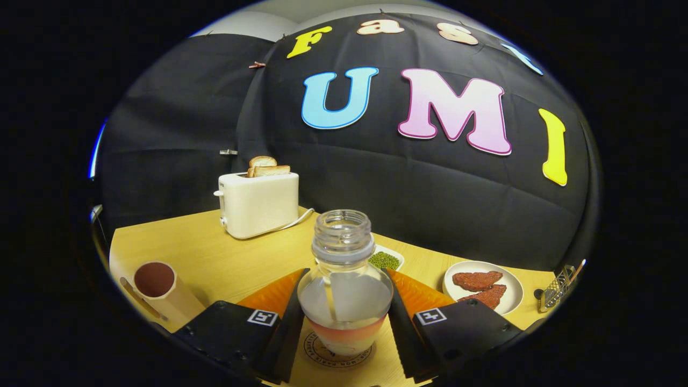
From the viewpoint of this photo, the white toaster seen at (260, 204) is 379 mm away.
The distance separating the white toaster seen at (260, 204) and the spot at pixel (220, 125) is roughly 892 mm.
Checking the spot at pixel (220, 125) against the spot at pixel (352, 115), the one with less depth is the spot at pixel (352, 115).
Along the camera's viewing axis, the spot at pixel (348, 71) is 494 mm out.
